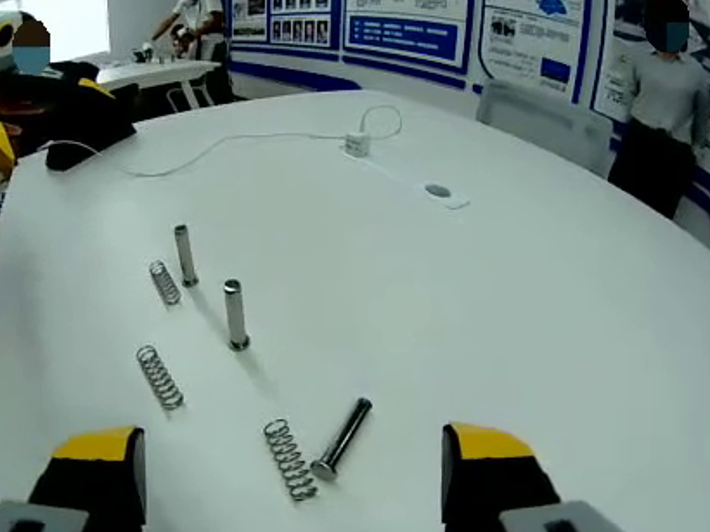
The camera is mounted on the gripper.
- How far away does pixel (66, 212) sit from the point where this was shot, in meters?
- 0.381 meters
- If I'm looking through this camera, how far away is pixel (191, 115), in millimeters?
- 798 millimeters
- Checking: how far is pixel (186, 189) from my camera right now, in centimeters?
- 45.3 centimeters
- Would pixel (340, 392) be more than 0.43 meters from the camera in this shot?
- No
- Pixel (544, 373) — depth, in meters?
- 0.269 meters
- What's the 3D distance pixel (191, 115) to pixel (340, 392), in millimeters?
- 828 millimeters
